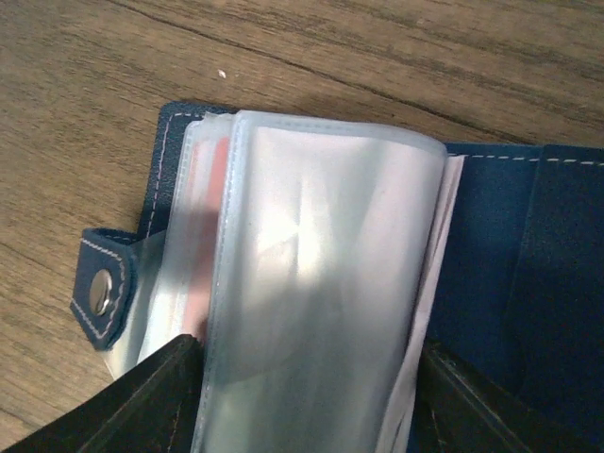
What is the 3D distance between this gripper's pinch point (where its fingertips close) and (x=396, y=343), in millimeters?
28

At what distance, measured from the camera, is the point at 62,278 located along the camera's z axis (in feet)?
0.388

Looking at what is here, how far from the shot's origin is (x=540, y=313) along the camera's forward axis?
0.091 m

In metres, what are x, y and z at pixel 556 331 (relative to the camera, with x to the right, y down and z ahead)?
(0.063, 0.026, 0.090)

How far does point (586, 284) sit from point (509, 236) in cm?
2.1

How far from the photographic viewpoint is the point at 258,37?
0.106 metres

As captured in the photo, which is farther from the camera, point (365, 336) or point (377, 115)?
point (377, 115)

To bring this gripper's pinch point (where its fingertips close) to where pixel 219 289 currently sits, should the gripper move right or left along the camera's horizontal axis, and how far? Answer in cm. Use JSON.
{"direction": "left", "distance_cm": 1.9}

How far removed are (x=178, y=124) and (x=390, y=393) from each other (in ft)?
0.291

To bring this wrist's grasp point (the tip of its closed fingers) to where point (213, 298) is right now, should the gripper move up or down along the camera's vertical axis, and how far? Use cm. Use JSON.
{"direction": "up", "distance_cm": 1.9}

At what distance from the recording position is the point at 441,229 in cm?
8.0

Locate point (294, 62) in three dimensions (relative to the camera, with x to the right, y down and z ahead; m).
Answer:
(-0.001, -0.046, 0.104)

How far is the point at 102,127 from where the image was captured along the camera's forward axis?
11.4cm

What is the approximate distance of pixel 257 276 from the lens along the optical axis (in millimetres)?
77

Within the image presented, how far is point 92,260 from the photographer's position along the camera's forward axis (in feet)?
0.287

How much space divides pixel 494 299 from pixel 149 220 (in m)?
0.097

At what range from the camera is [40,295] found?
12.0 cm

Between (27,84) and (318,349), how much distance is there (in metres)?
0.124

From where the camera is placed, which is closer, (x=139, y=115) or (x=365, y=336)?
(x=365, y=336)

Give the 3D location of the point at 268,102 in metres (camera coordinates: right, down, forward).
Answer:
(-0.009, -0.036, 0.106)

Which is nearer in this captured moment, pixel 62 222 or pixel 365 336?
pixel 365 336

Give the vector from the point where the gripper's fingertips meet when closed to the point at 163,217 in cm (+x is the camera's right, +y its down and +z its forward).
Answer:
(-4.1, -3.7, 1.1)

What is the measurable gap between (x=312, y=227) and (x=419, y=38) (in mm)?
64

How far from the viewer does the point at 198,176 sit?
0.312 feet
